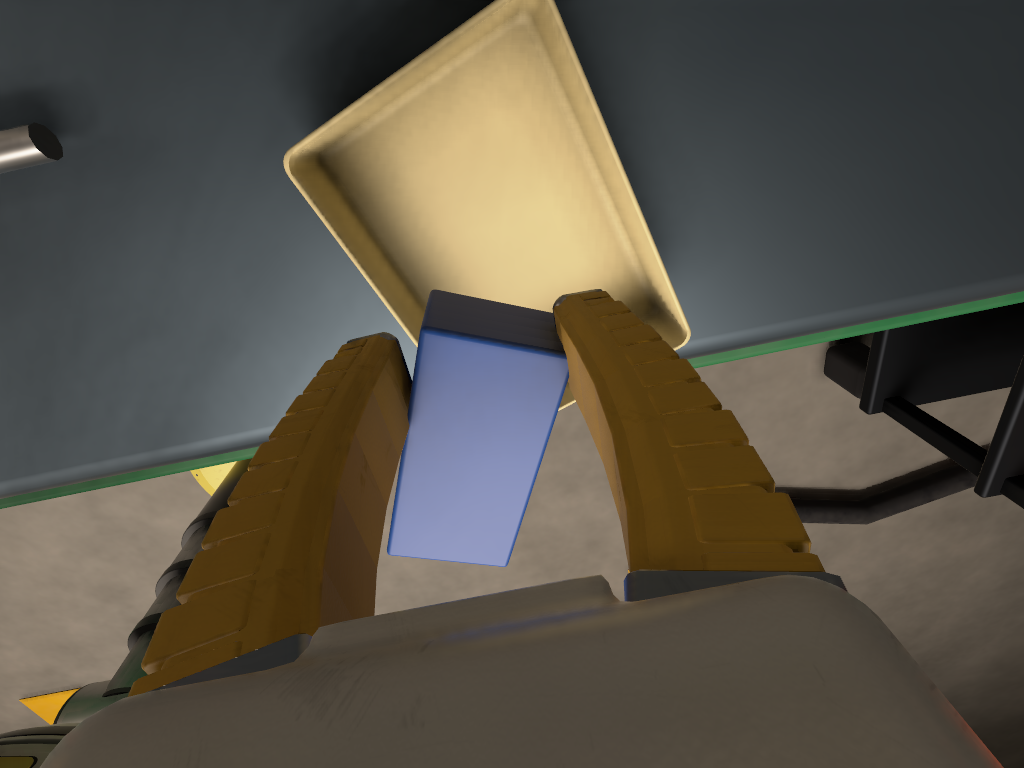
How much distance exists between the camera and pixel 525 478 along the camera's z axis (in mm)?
173

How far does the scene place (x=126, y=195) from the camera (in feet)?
0.997

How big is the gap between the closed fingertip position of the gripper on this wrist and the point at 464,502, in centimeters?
5.6

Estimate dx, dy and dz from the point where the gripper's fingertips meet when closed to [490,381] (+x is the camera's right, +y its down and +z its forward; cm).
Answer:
(0.4, 1.0, -1.6)

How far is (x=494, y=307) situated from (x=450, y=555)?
10.0 centimetres

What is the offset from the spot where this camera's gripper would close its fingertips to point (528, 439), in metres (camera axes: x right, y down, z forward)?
(0.016, 0.030, -0.003)

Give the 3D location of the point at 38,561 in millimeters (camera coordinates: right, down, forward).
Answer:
(-1520, 570, 1510)

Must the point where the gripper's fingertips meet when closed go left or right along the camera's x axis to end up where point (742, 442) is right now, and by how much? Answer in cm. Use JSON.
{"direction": "right", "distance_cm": 5.1}

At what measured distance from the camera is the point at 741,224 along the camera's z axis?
0.340m

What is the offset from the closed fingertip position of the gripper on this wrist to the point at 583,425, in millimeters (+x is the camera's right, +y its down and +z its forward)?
(225, 135, 1239)

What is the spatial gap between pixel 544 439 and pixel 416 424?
44 millimetres

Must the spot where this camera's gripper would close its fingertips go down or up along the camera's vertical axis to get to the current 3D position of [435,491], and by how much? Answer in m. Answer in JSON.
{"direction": "down", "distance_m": 0.050}

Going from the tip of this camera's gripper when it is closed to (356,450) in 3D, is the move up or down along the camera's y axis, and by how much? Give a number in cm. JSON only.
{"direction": "down", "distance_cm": 2.6}

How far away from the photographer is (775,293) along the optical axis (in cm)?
36.7

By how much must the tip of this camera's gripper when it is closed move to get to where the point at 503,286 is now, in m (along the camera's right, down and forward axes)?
(0.004, -0.061, 0.179)

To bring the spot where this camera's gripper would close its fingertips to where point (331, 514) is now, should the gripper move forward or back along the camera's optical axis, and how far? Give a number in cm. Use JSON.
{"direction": "back", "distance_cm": 7.9}

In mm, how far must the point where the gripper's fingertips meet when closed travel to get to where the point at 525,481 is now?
49

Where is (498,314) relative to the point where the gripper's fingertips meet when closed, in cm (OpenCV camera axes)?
(0.6, -1.4, -0.1)

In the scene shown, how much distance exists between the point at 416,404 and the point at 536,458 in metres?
0.047

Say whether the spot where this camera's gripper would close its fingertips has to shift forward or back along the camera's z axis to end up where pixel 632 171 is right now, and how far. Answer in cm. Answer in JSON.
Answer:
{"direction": "forward", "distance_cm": 15.0}
